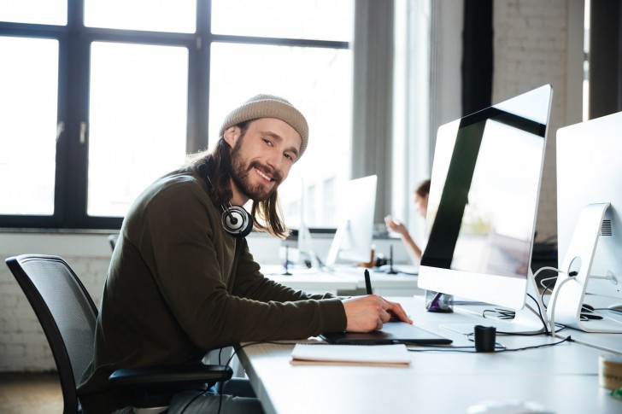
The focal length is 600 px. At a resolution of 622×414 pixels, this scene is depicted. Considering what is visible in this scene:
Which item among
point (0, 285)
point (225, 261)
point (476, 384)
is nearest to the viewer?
point (476, 384)

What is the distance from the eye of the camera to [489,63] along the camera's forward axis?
445 cm

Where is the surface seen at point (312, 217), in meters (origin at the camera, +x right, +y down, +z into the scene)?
(0.01, 0.08, 4.59)

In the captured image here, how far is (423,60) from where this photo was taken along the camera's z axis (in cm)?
448

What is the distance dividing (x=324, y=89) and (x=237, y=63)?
68 cm

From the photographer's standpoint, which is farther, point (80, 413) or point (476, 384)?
point (80, 413)

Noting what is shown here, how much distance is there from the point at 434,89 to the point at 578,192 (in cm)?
289

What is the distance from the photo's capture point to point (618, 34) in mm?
4551

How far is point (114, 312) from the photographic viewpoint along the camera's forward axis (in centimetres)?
134

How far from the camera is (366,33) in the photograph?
172 inches

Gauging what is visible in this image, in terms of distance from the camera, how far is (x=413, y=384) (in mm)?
924

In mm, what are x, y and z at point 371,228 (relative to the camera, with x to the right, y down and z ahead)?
(314, 111, 3141)

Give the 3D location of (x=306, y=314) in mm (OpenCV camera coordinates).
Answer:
(-10, 225, 1258)

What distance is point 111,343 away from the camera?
1.32 m

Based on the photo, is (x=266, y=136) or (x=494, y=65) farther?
(x=494, y=65)

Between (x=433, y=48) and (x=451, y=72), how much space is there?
0.76 feet

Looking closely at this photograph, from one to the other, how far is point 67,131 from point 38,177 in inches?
14.9

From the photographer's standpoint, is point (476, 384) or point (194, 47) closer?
point (476, 384)

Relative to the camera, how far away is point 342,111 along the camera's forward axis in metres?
4.57

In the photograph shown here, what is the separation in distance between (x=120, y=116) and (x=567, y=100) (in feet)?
10.8

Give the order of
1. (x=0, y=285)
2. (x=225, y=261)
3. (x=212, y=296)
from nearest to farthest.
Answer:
(x=212, y=296) → (x=225, y=261) → (x=0, y=285)

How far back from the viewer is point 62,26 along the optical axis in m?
4.18

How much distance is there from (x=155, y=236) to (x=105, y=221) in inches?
124
